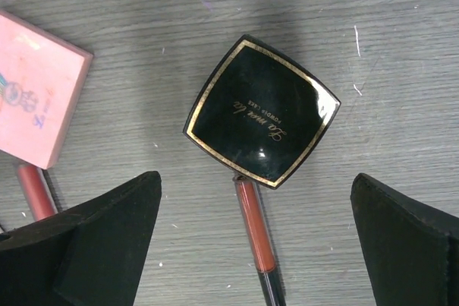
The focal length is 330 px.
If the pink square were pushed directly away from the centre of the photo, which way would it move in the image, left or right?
Left.

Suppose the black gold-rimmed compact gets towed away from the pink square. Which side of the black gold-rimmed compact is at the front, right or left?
Right.

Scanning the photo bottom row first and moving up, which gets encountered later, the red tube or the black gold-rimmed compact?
The black gold-rimmed compact.

